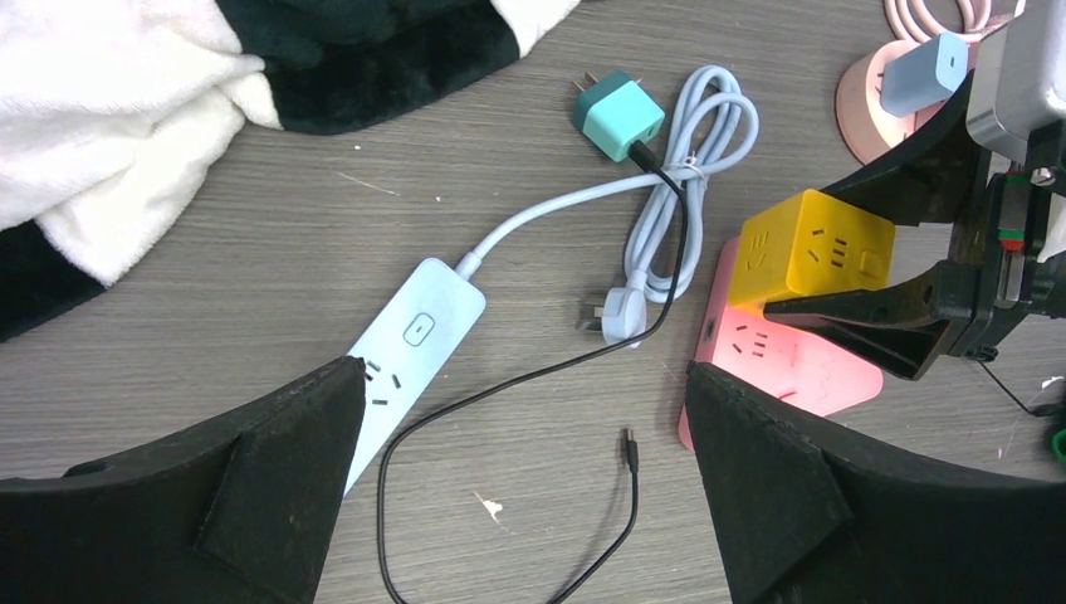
If the teal adapter at (x=620, y=116) slid steadily rightward across the picture while the yellow cube socket adapter at (x=816, y=242) stayed put, would their side-to-side gap shrink at first?
A) no B) yes
Answer: B) yes
If a robot that mixes up left and right were told to grab the one on the left in this view, which of the teal adapter at (x=620, y=116) or the yellow cube socket adapter at (x=816, y=242) would it grab?
A) the yellow cube socket adapter B) the teal adapter
Answer: A) the yellow cube socket adapter
